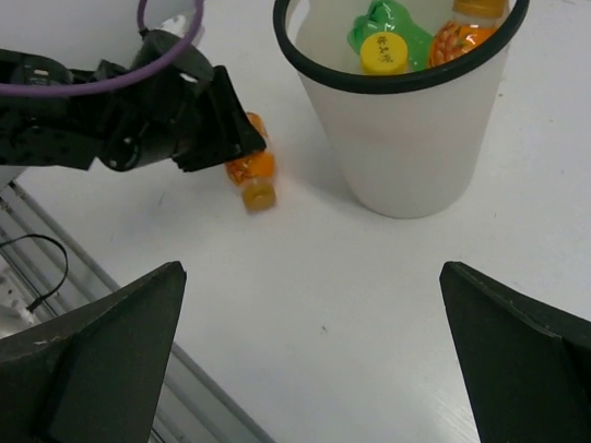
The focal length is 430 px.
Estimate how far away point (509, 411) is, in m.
0.097
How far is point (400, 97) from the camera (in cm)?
29.6
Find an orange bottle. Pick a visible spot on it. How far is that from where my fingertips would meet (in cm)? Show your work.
Where the fingertips would meet: pixel (310, 272), depth ≈ 14.9 cm
Orange bottle: pixel (251, 174), depth ≈ 50.3 cm
Forward = object depth − fingertip depth = 50.3 − 14.9 = 35.4 cm
Right of the fingertips ≈ -7.4 cm
Down from the fingertips ≈ -5.9 cm
Straight-line distance = √(forward² + right² + down²) = √(35.4² + (-7.4)² + (-5.9)²) = 36.6 cm
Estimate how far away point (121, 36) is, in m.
0.797
